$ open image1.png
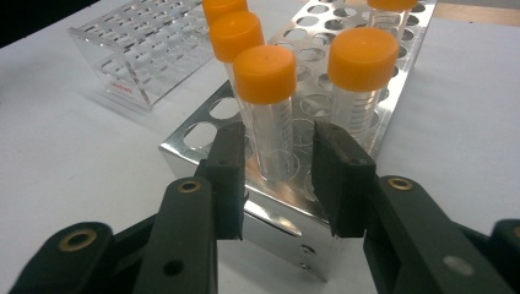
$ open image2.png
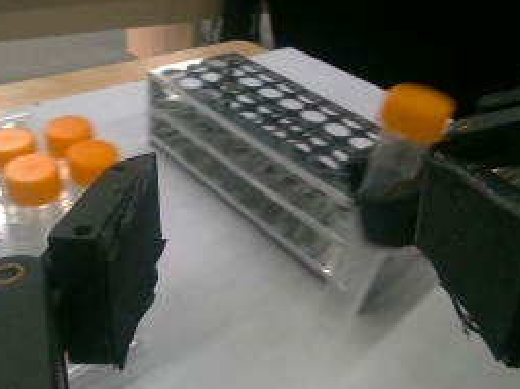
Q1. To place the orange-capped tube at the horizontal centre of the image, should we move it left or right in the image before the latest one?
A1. Left.

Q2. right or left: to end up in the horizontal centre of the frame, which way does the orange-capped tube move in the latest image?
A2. Right.

